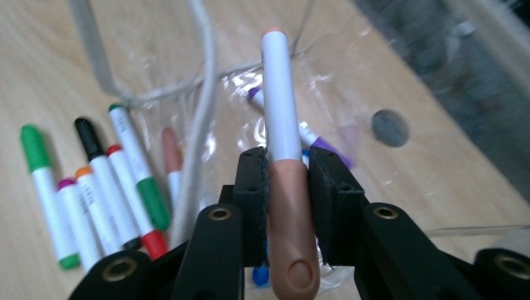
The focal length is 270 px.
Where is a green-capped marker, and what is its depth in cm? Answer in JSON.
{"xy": [39, 165], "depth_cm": 23.4}
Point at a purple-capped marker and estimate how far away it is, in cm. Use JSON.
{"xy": [311, 138], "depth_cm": 28.7}
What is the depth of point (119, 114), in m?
0.260
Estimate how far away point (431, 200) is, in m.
0.301
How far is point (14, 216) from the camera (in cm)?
23.1
